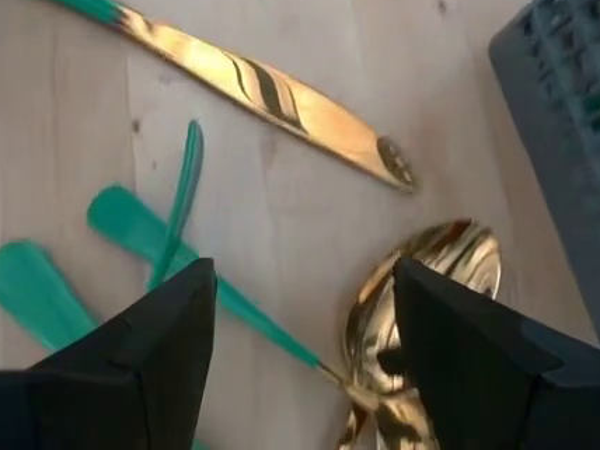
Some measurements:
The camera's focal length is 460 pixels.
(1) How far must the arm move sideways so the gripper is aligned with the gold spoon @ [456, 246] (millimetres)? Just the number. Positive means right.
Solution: +51
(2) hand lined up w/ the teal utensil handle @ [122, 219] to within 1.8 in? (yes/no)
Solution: No.
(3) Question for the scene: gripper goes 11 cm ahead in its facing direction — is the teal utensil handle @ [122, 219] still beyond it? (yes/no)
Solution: No.
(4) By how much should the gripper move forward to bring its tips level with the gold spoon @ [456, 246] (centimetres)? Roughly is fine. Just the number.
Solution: 3
